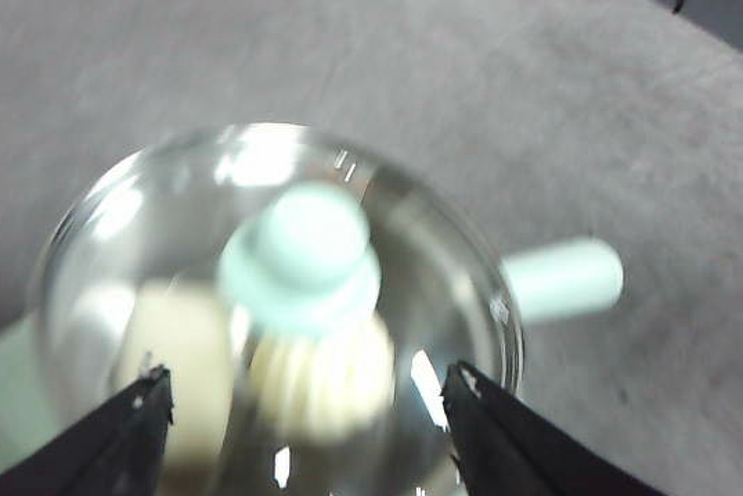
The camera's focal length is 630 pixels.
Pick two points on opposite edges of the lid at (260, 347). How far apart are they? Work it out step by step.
Actual size ~ 15.3 cm
Edges: (60, 406), (499, 277)
Size in pixels = sqrt((499 - 60)**2 + (406 - 277)**2) = 458 px
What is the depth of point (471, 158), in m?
0.484
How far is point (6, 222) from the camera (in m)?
0.370
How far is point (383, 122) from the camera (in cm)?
48.9
